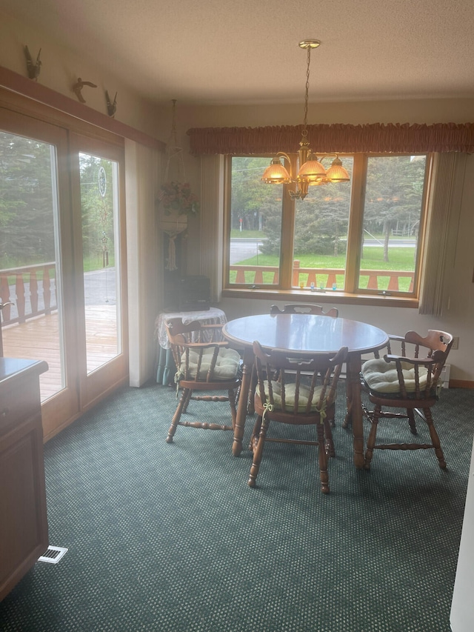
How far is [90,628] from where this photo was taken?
160 centimetres

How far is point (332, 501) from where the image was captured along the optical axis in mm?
2344

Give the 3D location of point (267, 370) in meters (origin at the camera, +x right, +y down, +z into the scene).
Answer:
(0.16, 0.29, 2.37)

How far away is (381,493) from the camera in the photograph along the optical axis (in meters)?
2.43

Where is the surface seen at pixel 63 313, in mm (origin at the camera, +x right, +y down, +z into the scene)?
(-1175, -15, 3025)

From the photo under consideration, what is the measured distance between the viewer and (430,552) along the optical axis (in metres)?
2.01

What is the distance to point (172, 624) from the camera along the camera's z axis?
1.62 m

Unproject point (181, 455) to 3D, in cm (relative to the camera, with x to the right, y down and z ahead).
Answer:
(-35, 87, 280)

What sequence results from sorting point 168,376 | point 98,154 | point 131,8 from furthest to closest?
point 168,376, point 98,154, point 131,8

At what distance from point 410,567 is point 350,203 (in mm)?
3147

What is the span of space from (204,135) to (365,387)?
8.78 feet

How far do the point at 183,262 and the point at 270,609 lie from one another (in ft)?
10.3

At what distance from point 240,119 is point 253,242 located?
1.13 meters

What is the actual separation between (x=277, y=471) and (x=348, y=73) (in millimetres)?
2778

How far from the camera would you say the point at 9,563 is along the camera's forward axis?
162 cm

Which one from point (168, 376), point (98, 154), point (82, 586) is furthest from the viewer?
point (168, 376)

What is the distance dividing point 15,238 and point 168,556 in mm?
1867

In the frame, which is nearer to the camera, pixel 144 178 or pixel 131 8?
pixel 131 8

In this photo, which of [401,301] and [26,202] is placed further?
[401,301]

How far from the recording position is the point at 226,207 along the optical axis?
14.4 feet

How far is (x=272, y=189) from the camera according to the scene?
14.1 feet

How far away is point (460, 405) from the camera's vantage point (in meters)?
3.68
